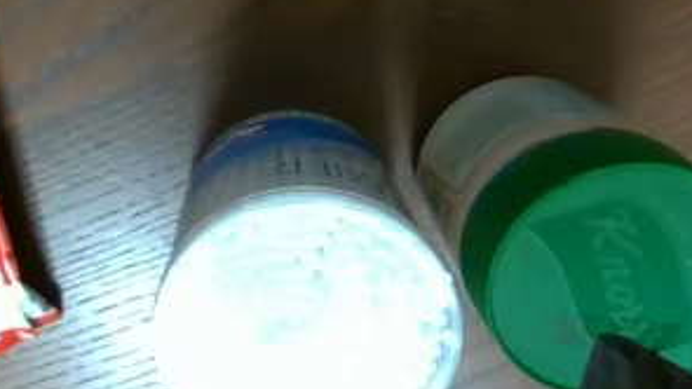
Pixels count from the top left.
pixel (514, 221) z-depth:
195 mm
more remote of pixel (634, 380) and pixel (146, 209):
pixel (146, 209)
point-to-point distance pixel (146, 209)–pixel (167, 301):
85 mm
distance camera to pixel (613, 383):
97 mm
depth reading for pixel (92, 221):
272 mm
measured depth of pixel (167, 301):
194 mm
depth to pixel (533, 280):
200 mm
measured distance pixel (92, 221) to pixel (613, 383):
214 mm
